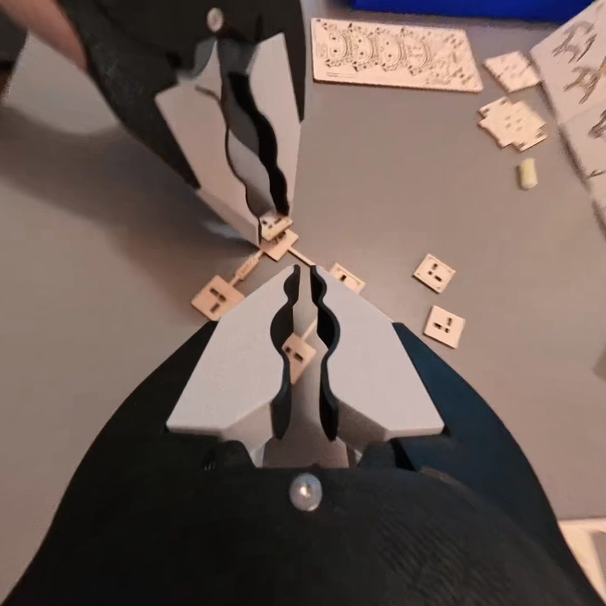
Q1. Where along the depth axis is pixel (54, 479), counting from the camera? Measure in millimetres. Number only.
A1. 158

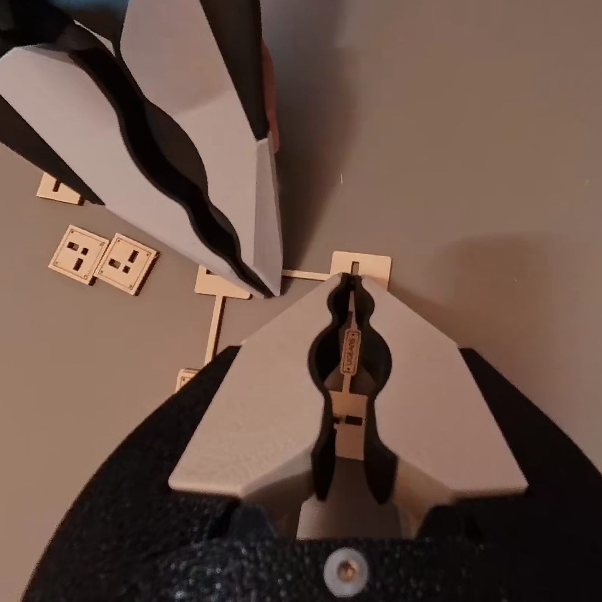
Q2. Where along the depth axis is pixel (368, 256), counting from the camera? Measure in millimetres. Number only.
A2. 160

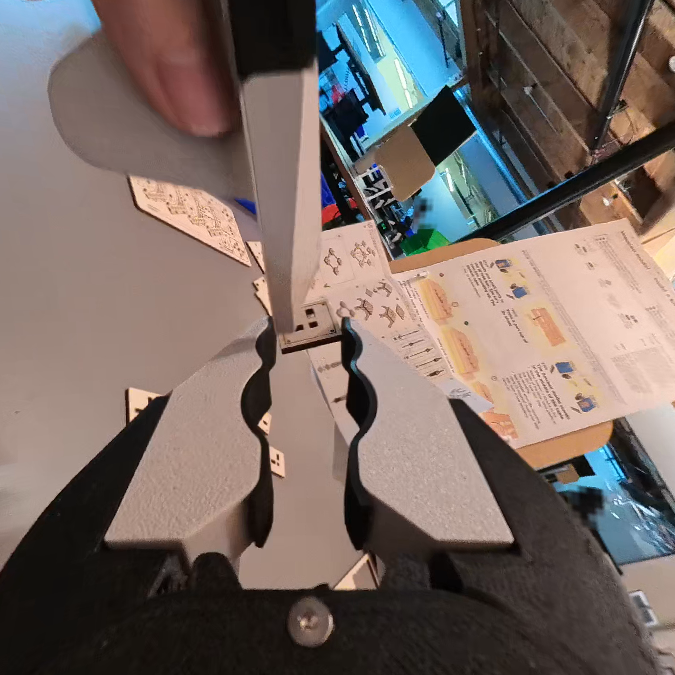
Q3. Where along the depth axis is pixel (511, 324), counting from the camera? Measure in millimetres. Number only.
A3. 565

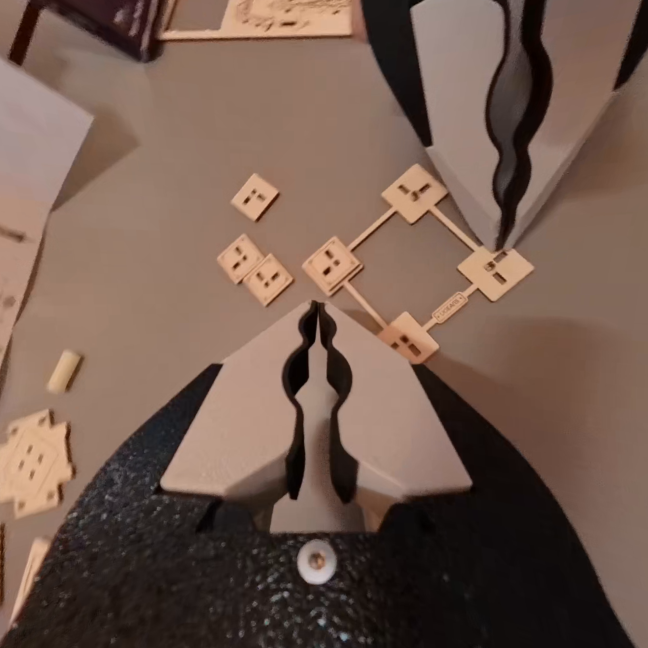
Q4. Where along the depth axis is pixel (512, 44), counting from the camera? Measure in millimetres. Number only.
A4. 189

